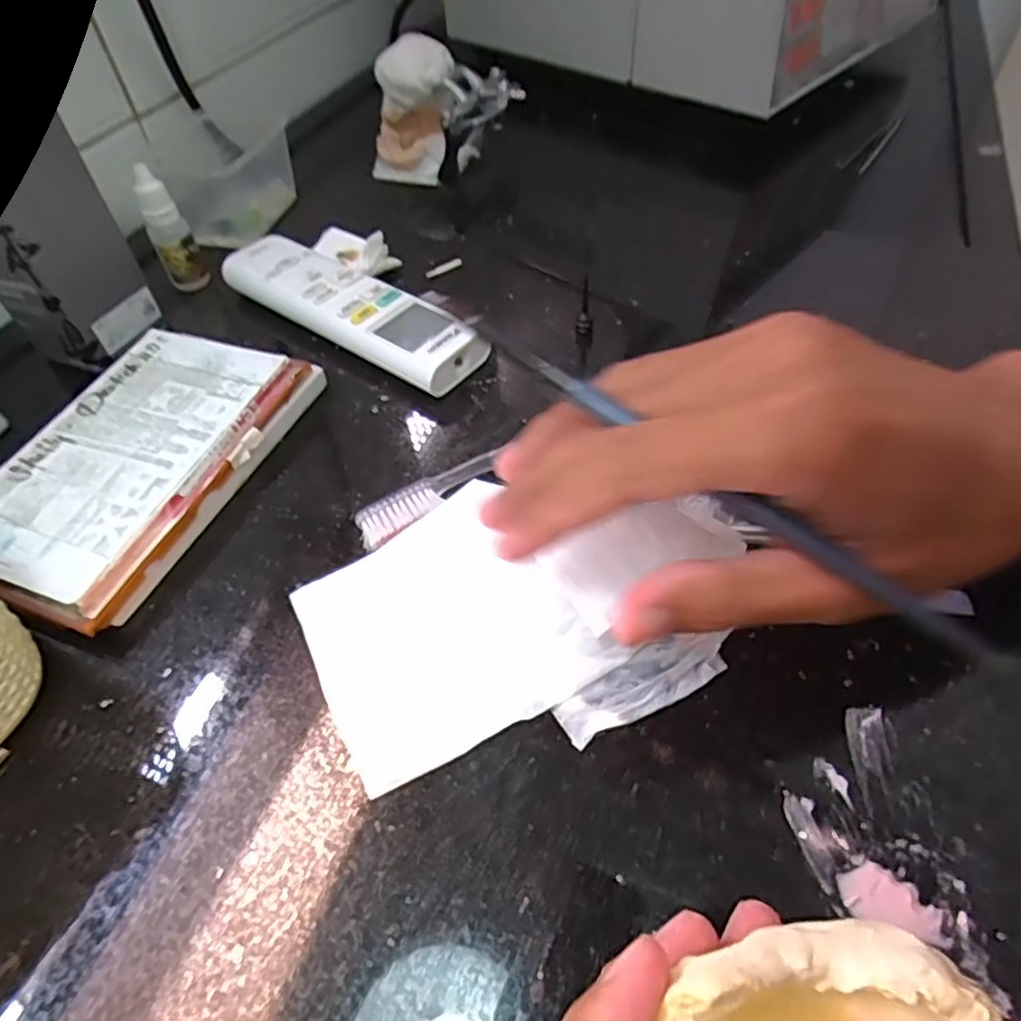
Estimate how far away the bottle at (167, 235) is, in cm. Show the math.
Edges: (136, 163), (199, 290)
True size across the line of sight ≈ 9.1 cm
Size in pixels = √((199 − 136)² + (290 − 163)²) = 142 px
Focal length ≈ 640 px
Depth = focal length × true size ÷ size in pixels = 640 × 9.1 ÷ 142 = 41.0 cm
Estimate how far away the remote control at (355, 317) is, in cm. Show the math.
Edges: (240, 249), (473, 372)
True size across the line of sight ≈ 14.8 cm
Size in pixels = √((473 − 240)² + (372 − 249)²) = 263 px
Depth = focal length × true size ÷ size in pixels = 640 × 14.8 ÷ 263 = 36.0 cm
